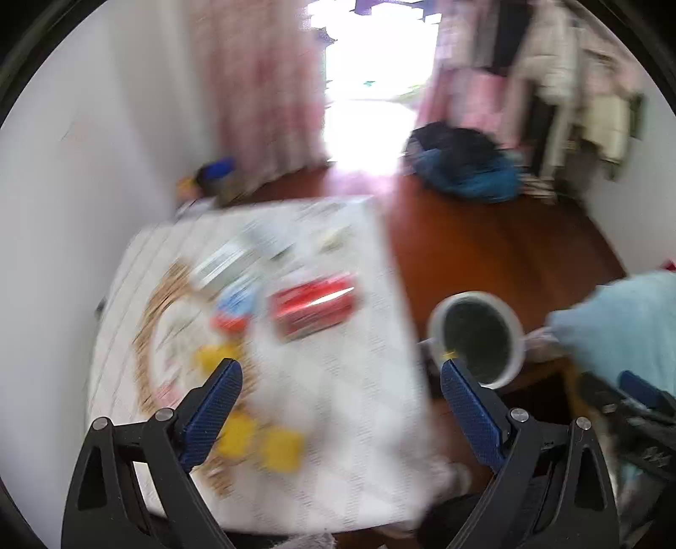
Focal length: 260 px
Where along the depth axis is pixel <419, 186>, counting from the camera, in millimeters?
1238 mm

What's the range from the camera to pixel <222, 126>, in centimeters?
91.4 cm

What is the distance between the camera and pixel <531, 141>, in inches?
40.6 in

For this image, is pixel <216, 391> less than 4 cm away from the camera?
No

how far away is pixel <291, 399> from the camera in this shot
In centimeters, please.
31.2 cm

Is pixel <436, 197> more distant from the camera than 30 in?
Yes

